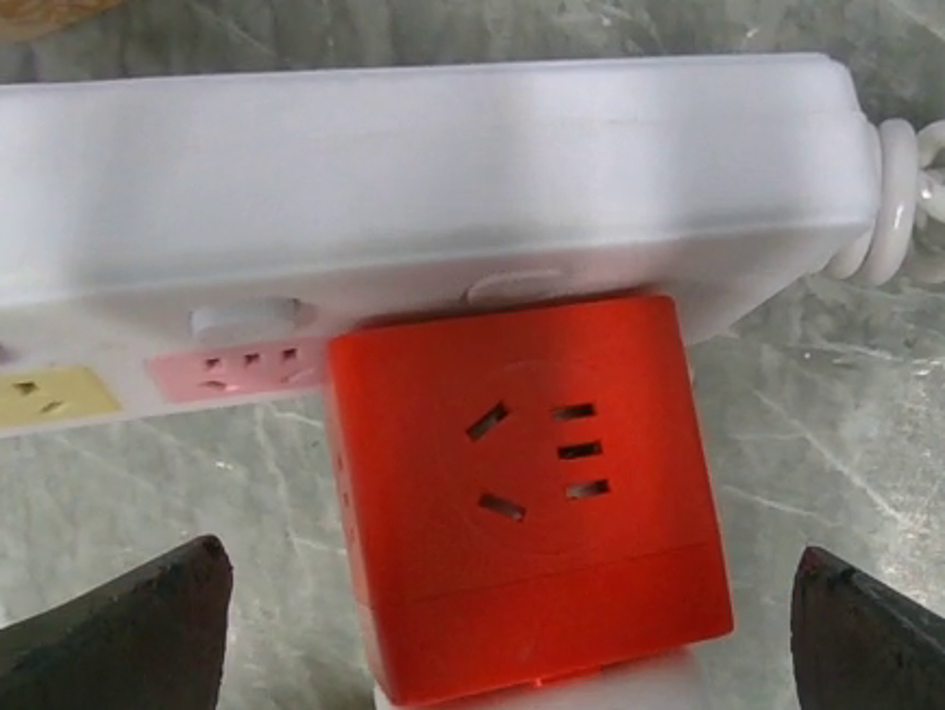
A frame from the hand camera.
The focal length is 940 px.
Question: Quick check: the red square plastic plug at column 528, row 510 wider than 3 cm? (Y/N)
Answer: Y.

